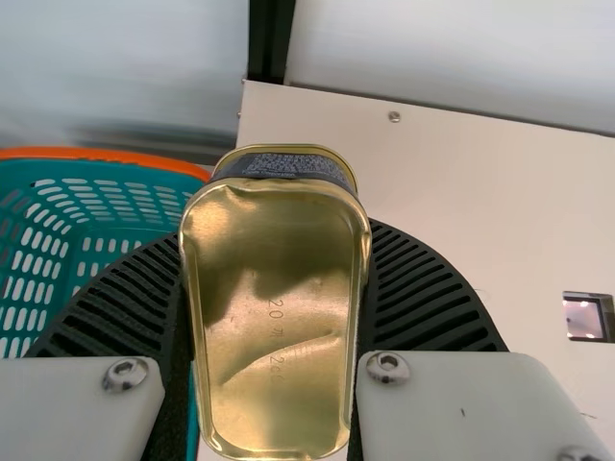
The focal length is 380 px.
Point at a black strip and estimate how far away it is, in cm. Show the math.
Location: (270, 14)
Endpoints: (249, 39), (289, 42)
Apparent size = √((289 − 249)² + (42 − 39)²) = 40 px
Real size ≈ 3.8 cm
Distance = focal length × real size / apparent size = 380 × 3.8 / 40 = 36.1 cm
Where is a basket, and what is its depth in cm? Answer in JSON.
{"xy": [78, 206], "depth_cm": 47.7}
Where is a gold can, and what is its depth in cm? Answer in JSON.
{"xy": [276, 235], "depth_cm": 9.6}
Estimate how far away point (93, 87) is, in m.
0.463
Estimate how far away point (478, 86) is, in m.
0.441
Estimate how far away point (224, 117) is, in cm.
51.3
